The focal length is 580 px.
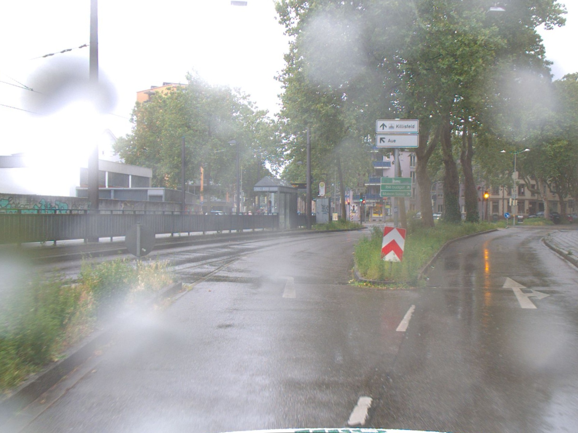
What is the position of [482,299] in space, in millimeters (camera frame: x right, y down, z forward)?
(4338, 1769, 12918)

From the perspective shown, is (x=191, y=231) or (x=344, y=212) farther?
(x=191, y=231)

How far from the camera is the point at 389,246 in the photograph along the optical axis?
13.5 metres

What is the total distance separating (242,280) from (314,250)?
177 cm

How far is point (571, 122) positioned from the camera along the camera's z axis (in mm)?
71958

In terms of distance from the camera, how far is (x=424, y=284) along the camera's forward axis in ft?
43.0

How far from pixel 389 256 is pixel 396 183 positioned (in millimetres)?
5716

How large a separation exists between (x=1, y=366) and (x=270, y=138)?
152 feet

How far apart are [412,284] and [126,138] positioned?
6742cm

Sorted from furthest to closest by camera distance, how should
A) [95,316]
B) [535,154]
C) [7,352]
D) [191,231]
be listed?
[535,154] → [191,231] → [95,316] → [7,352]

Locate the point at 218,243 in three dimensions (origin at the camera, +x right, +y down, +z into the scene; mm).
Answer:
(-3120, 1136, 25978)

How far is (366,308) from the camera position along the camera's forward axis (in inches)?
530

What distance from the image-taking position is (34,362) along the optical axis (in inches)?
200

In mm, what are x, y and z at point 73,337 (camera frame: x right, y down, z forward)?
(-2216, 1183, 6084)

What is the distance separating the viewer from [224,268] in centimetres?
1582

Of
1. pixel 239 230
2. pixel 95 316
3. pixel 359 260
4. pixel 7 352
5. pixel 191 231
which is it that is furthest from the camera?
pixel 239 230

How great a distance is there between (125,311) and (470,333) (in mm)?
8269

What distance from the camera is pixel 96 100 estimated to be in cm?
1885

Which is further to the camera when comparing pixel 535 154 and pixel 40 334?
pixel 535 154

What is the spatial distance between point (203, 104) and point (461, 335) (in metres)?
53.1

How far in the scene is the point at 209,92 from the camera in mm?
66245

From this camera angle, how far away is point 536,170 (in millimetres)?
73534

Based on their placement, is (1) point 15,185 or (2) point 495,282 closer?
(2) point 495,282
